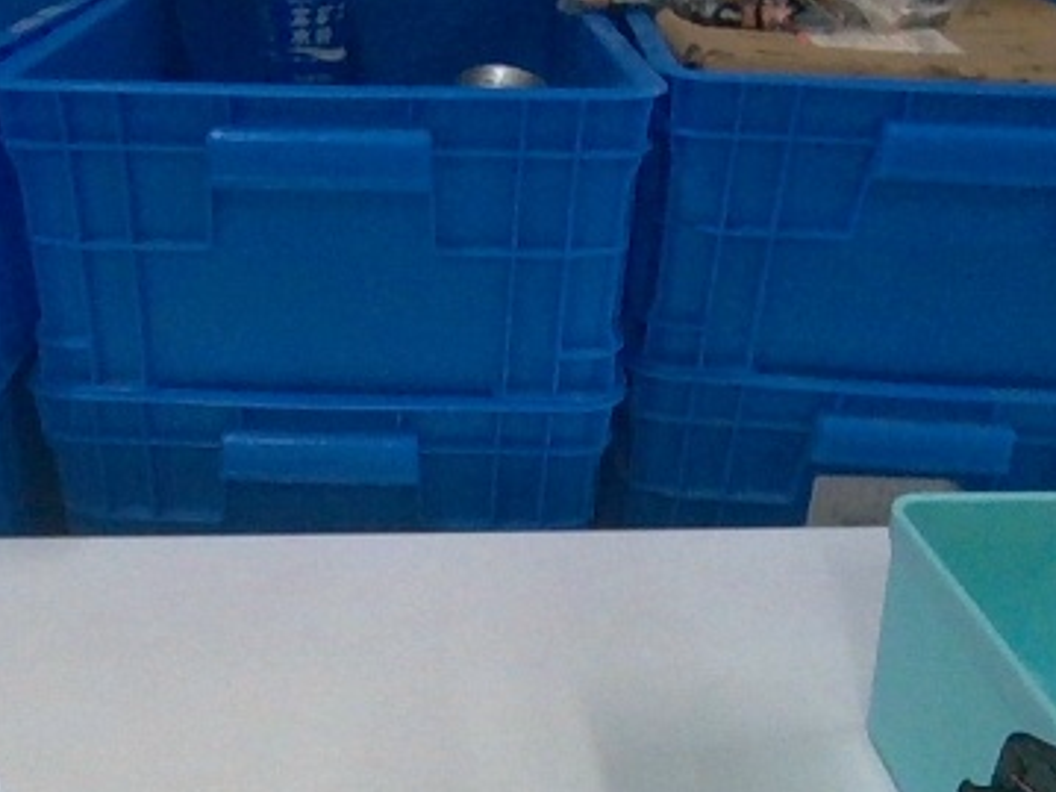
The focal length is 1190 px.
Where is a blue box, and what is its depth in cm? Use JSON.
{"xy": [407, 231], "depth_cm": 56.7}
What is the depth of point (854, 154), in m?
0.58
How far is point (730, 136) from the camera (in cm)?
58.1
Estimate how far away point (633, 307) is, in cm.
64.9
